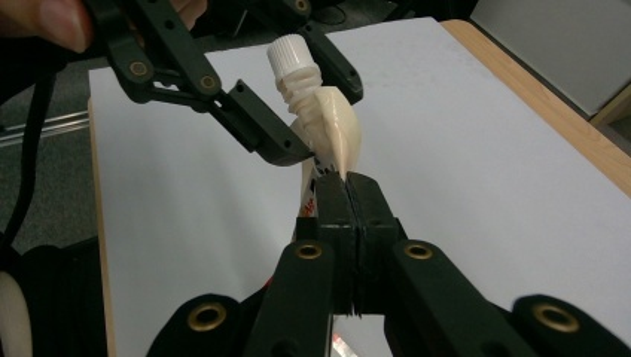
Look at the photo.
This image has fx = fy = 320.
(1) Give me the depth of point column 207, row 241.
Solution: Approximately 279 millimetres.
(2) I'd like to know the distance between point column 599, row 156 and point column 210, row 60.
Solution: That's roughly 505 millimetres.
(3) Give me the range from the camera to point column 210, row 60.
Solution: Point column 210, row 60 sits about 421 millimetres away.
(4) For this image, determine the depth of point column 494, row 143.
Solution: Point column 494, row 143 sits about 372 millimetres away.
(5) How much further from the camera does point column 55, row 148 appear to be than point column 116, row 51?
Solution: Around 967 millimetres deeper.
(6) Camera distance of point column 599, row 156?
Solution: Estimated at 397 millimetres.
